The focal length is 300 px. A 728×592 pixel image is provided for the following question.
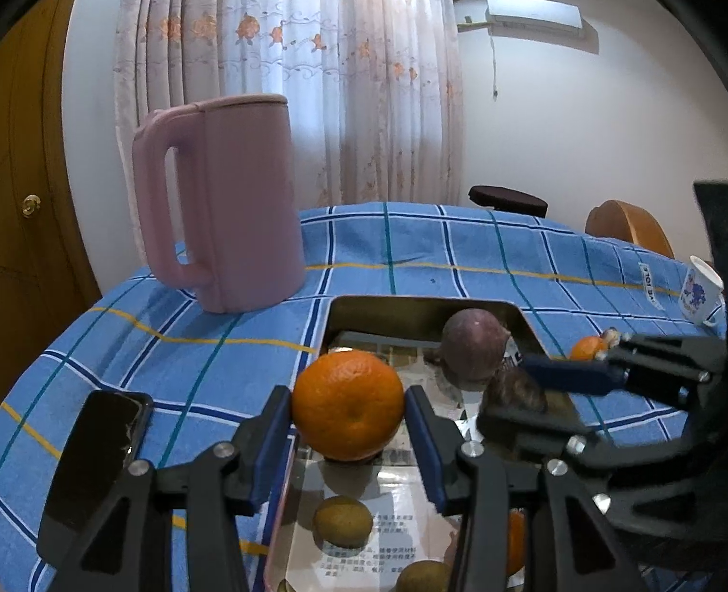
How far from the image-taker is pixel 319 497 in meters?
0.13

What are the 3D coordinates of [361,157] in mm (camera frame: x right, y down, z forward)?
(-5, -646, 1277)

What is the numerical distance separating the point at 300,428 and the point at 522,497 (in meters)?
0.08

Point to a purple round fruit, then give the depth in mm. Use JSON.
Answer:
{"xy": [474, 343], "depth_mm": 182}

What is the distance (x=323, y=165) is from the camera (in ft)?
3.70

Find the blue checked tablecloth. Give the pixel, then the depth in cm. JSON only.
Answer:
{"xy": [428, 244], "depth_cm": 37.4}

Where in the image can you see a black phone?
(94, 467)

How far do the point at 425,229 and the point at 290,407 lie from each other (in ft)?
1.06

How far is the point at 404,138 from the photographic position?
5.099 ft

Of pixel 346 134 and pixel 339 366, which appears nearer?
pixel 339 366

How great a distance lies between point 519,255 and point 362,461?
33.9 cm

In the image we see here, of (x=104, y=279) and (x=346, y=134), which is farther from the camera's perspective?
(x=346, y=134)

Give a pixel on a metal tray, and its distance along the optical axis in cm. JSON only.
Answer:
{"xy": [423, 309], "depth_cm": 22.5}

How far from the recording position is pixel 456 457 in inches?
2.85

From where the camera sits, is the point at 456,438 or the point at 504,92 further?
the point at 504,92

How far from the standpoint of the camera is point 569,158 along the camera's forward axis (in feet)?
5.95

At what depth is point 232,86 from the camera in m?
0.71

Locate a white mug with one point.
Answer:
(702, 290)

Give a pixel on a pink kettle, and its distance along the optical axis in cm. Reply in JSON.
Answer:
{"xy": [222, 200], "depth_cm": 23.3}

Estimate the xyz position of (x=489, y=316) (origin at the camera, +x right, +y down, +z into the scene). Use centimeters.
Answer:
(8.8, 1.3, 19.5)

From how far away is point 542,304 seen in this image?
0.982ft

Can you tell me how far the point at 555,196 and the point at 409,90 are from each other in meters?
1.50

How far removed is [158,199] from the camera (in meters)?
0.18
